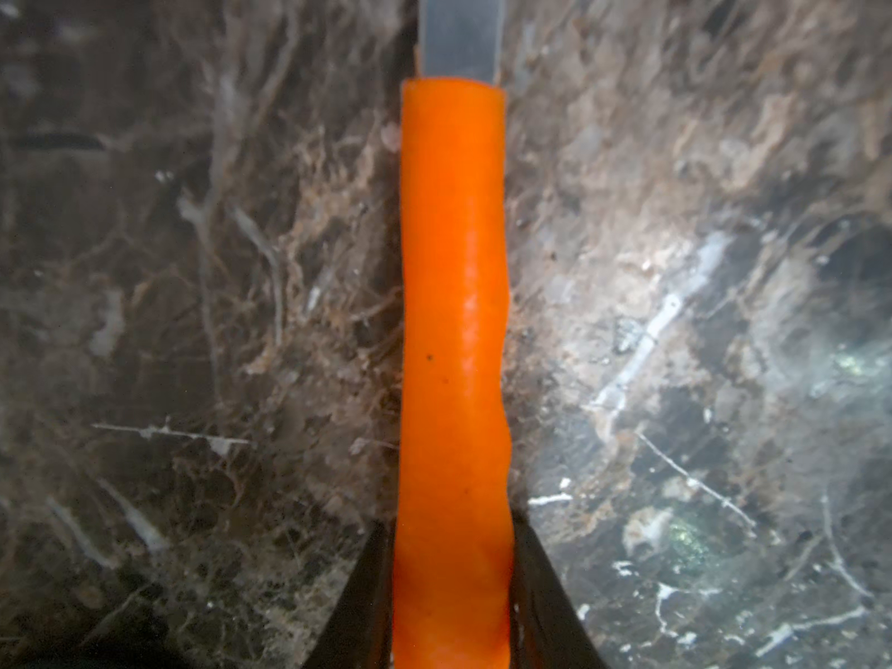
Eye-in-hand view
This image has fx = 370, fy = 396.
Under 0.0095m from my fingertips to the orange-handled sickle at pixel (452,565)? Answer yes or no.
No.
